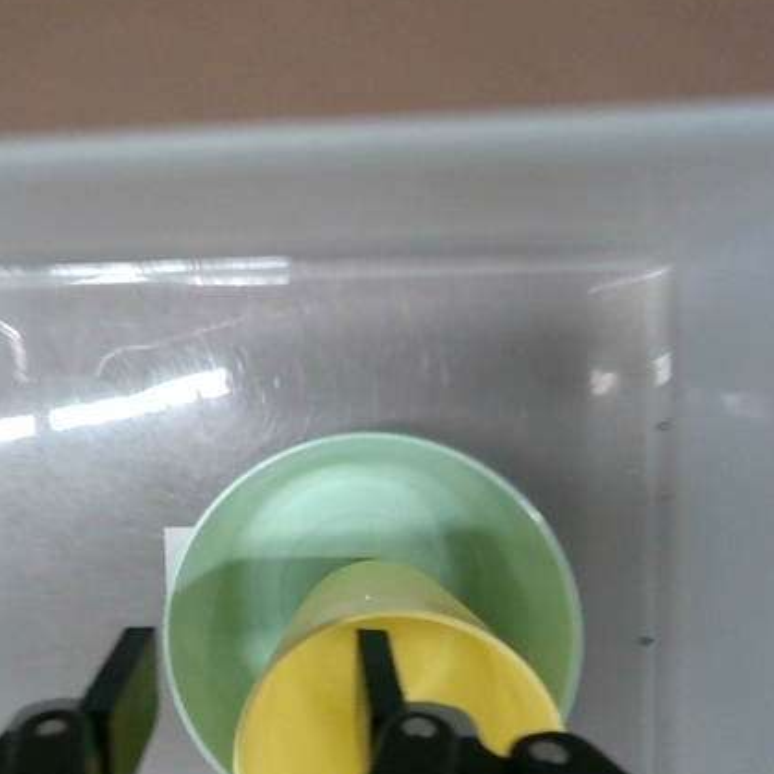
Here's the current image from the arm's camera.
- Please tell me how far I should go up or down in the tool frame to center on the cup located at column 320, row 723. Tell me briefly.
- Shift 2.2 cm down.
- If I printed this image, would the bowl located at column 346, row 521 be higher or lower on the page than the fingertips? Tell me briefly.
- In the image, the bowl located at column 346, row 521 appears higher than the fingertips.
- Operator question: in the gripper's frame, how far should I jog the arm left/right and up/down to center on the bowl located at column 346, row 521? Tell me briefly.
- You'd move 2.7 cm right and 2.2 cm up.
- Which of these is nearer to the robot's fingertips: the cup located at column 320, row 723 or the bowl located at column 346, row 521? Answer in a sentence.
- Weighing the cup located at column 320, row 723 against the bowl located at column 346, row 521, the one closer to the hand is the cup.
